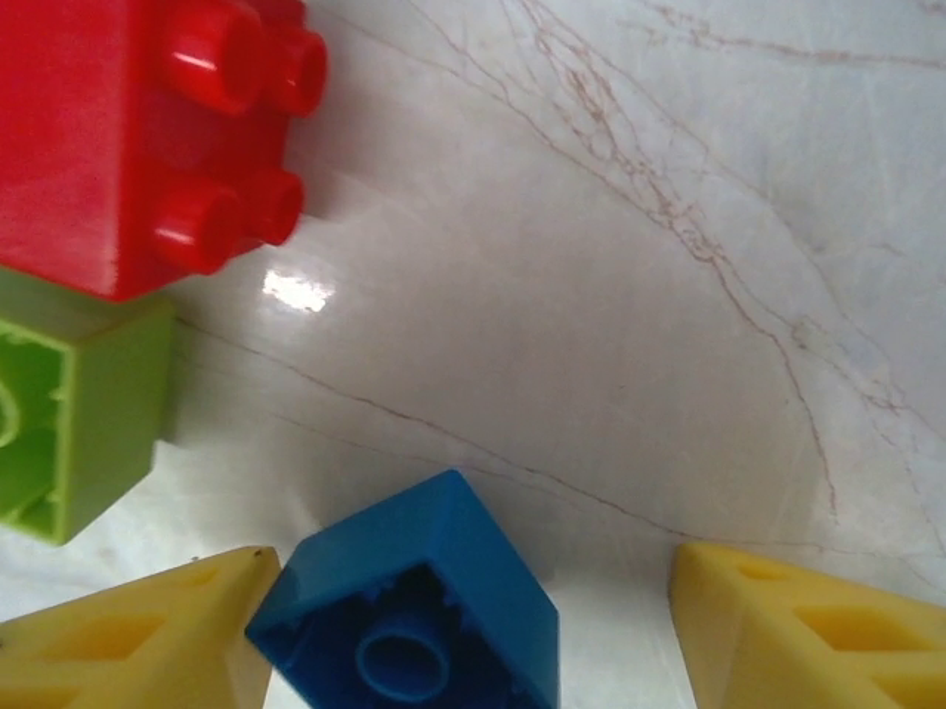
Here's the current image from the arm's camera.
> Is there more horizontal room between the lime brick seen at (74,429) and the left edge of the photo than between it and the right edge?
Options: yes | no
no
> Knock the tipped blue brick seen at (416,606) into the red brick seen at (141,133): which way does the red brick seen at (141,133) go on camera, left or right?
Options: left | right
left
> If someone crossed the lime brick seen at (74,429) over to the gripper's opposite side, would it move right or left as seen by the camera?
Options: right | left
right
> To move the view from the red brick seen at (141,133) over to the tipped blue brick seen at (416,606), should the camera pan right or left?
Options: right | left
right
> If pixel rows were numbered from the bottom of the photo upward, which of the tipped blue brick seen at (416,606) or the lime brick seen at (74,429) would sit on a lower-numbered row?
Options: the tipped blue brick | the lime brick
the tipped blue brick
